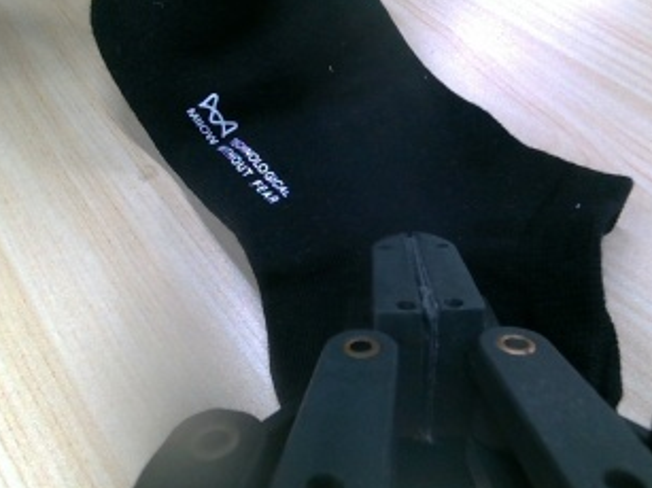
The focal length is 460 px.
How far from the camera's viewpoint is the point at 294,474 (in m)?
0.048

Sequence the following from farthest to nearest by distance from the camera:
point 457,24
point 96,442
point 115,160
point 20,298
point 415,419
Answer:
1. point 457,24
2. point 115,160
3. point 20,298
4. point 96,442
5. point 415,419

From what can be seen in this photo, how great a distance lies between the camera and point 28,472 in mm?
103

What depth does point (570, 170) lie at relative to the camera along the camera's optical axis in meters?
0.108

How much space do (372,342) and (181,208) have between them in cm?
8.5

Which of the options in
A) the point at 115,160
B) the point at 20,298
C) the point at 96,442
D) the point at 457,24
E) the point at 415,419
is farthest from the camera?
the point at 457,24

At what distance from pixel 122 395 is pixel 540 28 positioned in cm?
18.5

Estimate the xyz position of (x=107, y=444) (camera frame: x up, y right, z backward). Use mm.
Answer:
(-43, -47, -104)

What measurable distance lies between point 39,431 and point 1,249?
55 mm

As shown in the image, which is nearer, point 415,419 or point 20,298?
point 415,419

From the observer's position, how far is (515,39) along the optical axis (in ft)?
0.549

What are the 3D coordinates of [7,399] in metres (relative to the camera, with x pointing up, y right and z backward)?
(-0.036, -0.072, -0.112)

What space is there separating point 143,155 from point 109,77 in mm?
46

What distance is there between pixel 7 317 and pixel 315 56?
115 mm

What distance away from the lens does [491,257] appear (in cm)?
9.6

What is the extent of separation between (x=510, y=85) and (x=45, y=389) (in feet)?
0.530

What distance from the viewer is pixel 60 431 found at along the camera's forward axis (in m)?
0.107

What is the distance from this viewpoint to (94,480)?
0.100 m

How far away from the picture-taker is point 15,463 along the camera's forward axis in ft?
0.341

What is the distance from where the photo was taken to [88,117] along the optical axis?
0.525 feet

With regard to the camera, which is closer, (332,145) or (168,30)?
(332,145)

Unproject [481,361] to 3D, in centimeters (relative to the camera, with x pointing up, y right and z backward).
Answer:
(-1.7, 2.3, -6.5)
